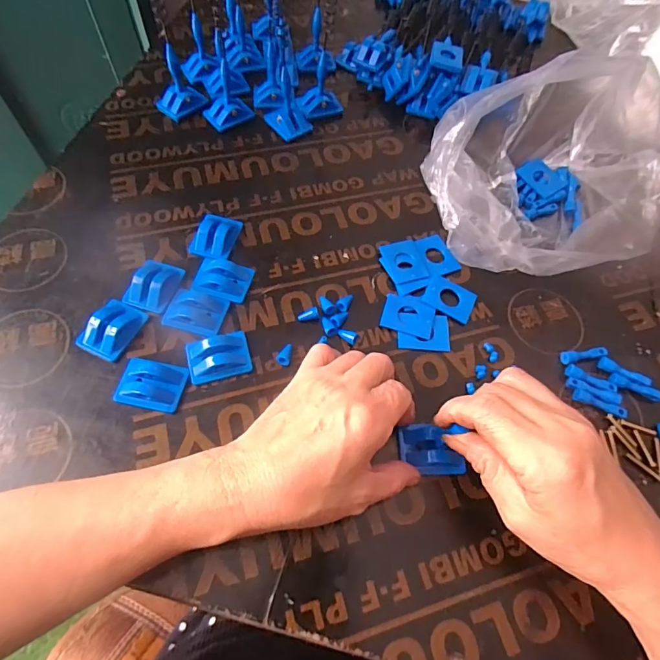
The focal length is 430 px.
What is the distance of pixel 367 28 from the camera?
57.2 cm

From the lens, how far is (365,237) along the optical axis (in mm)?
388

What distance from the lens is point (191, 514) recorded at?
0.702 feet

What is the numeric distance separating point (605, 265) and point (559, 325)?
8.8 cm

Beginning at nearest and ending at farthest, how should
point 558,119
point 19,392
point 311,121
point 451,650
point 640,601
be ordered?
1. point 640,601
2. point 451,650
3. point 19,392
4. point 558,119
5. point 311,121

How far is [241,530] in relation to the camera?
8.57 inches

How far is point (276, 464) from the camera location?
0.738 ft

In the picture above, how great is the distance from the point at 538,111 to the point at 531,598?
1.311 feet

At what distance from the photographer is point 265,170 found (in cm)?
42.1

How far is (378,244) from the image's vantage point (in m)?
0.384

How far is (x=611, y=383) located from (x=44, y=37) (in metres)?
0.828

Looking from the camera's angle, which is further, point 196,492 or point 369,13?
point 369,13

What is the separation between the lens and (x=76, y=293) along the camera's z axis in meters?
0.342

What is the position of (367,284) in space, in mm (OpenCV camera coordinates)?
(32, -39, 363)

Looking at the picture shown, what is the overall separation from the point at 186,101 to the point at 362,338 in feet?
1.061

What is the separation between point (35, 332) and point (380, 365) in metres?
0.262

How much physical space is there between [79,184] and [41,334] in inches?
6.46

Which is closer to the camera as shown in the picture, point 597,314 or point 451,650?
point 451,650

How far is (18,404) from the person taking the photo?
29.4 centimetres

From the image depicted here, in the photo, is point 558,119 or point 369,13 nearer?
point 558,119

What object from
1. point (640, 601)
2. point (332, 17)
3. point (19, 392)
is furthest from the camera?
point (332, 17)

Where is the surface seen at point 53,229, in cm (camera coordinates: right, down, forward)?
(-24.0, -8.7, 37.0)

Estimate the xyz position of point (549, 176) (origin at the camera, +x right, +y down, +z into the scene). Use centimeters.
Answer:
(22.1, -15.4, 43.0)
